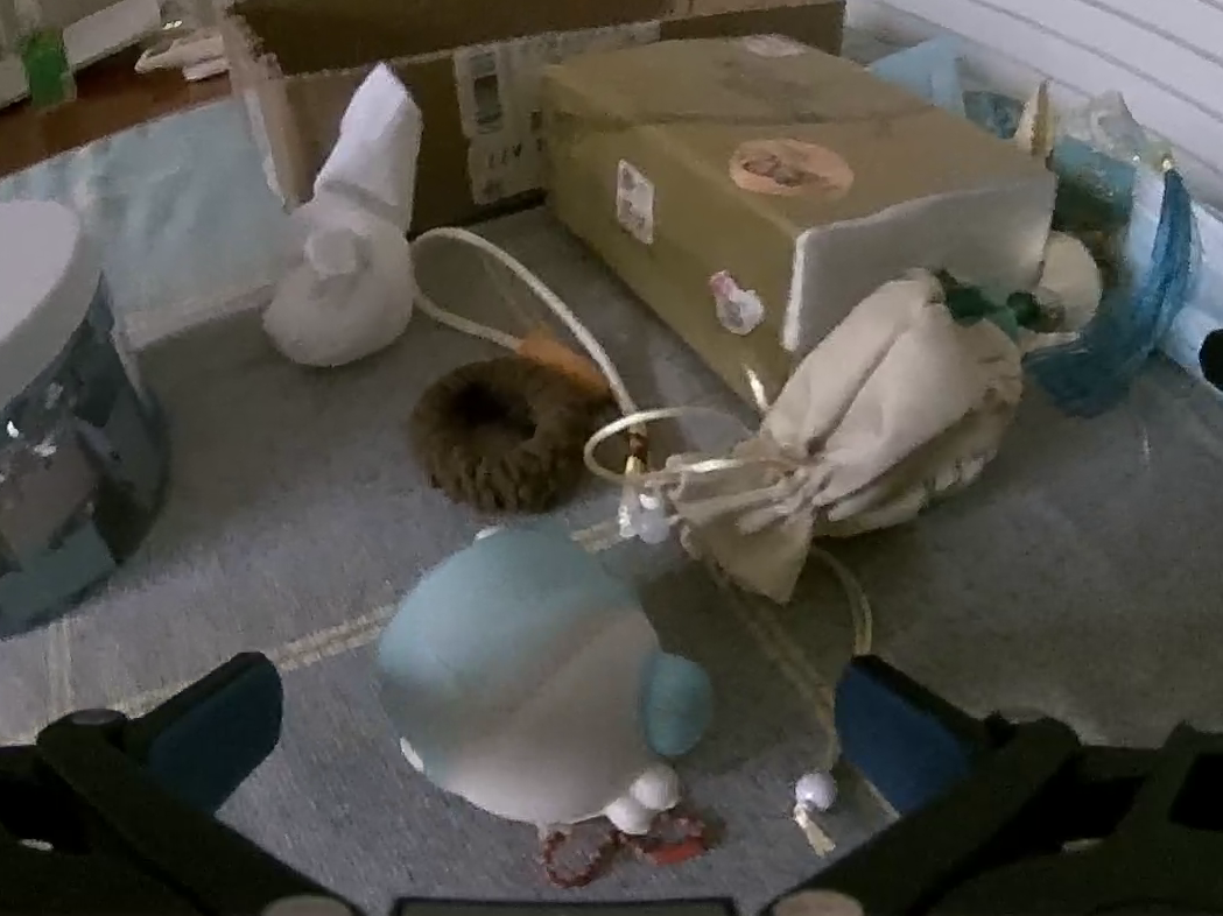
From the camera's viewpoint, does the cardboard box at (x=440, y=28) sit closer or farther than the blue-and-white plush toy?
farther
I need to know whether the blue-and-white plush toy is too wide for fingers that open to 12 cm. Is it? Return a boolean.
false
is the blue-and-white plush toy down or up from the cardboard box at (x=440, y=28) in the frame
down
